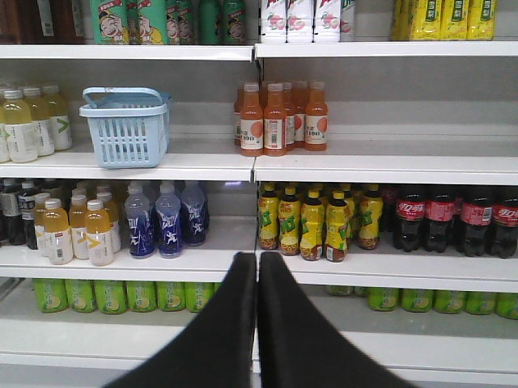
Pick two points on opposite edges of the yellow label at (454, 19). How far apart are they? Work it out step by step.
Actual size ≈ 5.7 cm
Endpoints: (442, 19), (467, 20)
Size in pixels = √((467 − 442)² + (20 − 19)²) = 25 px
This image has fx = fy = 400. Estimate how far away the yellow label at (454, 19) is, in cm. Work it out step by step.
Distance = focal length × actual size ÷ size in pixels = 400 × 5.7 ÷ 25 = 91.2 cm
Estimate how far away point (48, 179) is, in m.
1.243
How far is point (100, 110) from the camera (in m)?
0.930
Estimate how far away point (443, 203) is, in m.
1.137
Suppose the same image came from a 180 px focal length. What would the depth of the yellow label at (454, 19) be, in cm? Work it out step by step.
Distance = focal length × actual size ÷ size in pixels = 180 × 5.7 ÷ 25 = 41.0 cm
